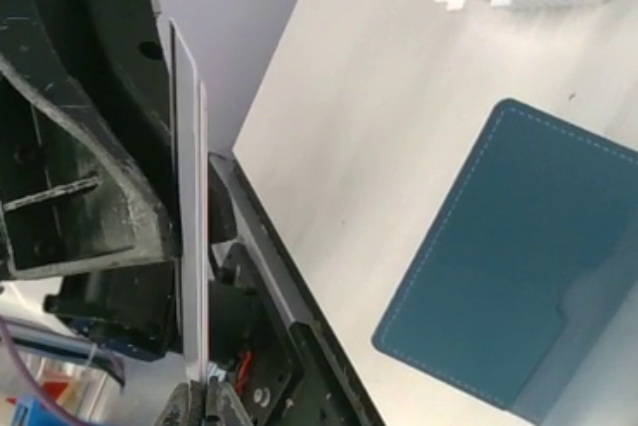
Q1. What forward distance along the gripper's axis separates the fingertips from the card holder located at 552,290?
(A) 1.7 inches
(B) 3.0 inches
A1. B

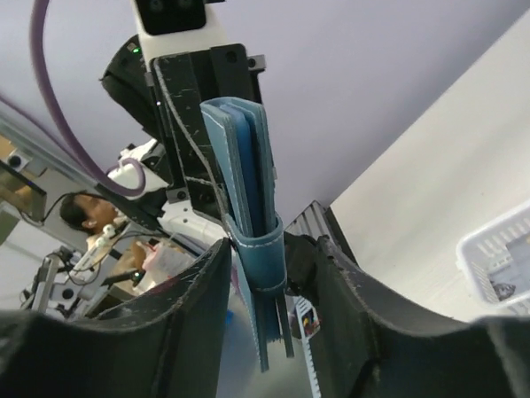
Q2. What forward distance along the gripper's axis separates the fingertips from the white tray located at 479,258?
(A) 2.8 inches
(B) 10.6 inches
(C) 5.5 inches
(D) 20.7 inches
A2. C

